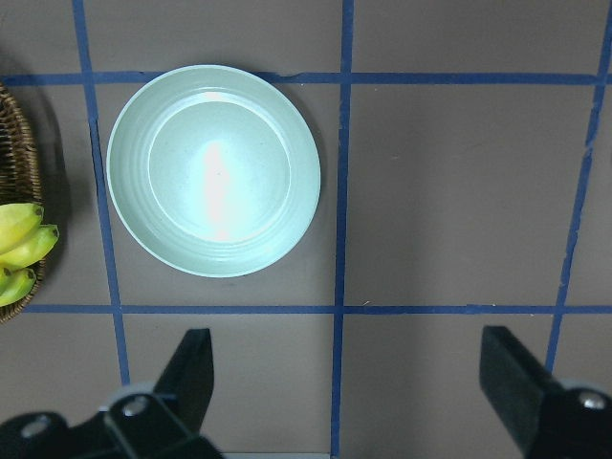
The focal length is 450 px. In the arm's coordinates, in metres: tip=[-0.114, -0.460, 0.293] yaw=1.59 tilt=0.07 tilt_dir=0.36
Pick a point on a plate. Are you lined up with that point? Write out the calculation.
Plate: pixel (213, 169)
Where the gripper would land: (325, 188)
Gap right in the image ~ -0.108 m
Gap up in the image ~ 0.022 m
Image right, in the arm's axes = (cos(yaw), sin(yaw)) = (cos(1.59), sin(1.59)) = (-0.019, 1.000)
Image up, in the arm's axes = (-sin(yaw), cos(yaw)) = (-1.000, -0.019)
Move = gap right * image right + gap up * image up = -0.108 * (-0.019, 1.000) + 0.022 * (-1.000, -0.019) = (-0.020, -0.108) m
Target = tip + move = (-0.114, -0.460) + (-0.020, -0.108) = (-0.134, -0.568) m
Length of the move = sqrt((-0.020)**2 + (-0.108)**2) = 0.110 m
Lined up (within 0.02 m)? 0.110 >= 0.02, so no
